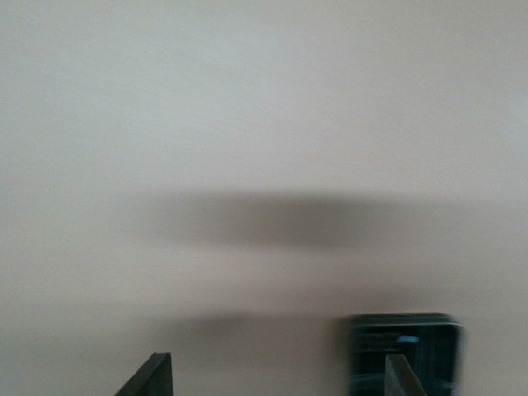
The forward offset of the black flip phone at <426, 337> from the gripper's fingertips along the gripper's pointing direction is 58 mm.
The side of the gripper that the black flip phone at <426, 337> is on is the right.
